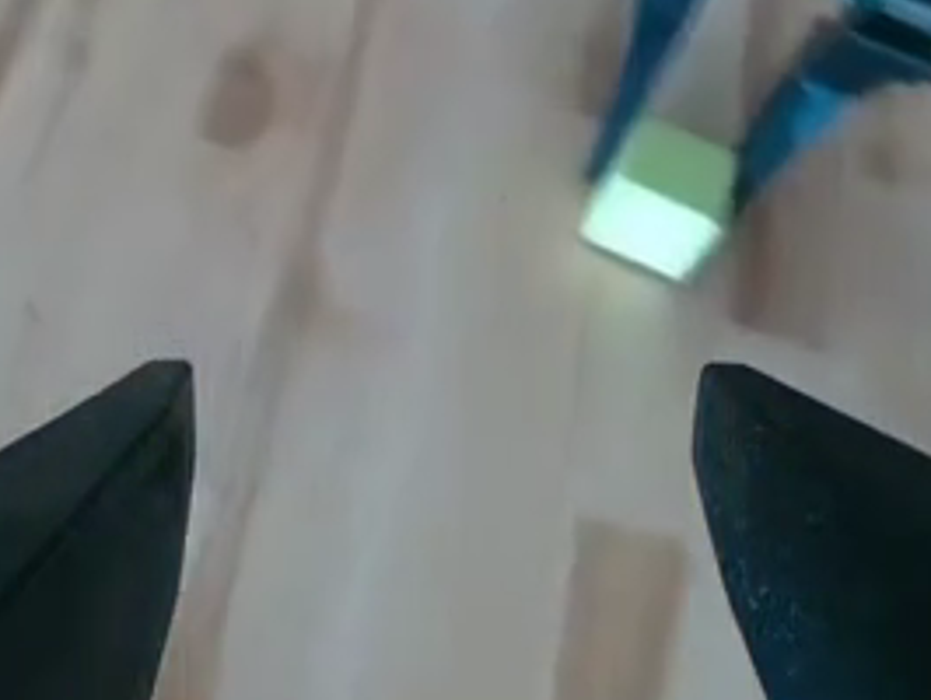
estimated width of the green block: 3.3cm
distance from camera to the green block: 31.5cm
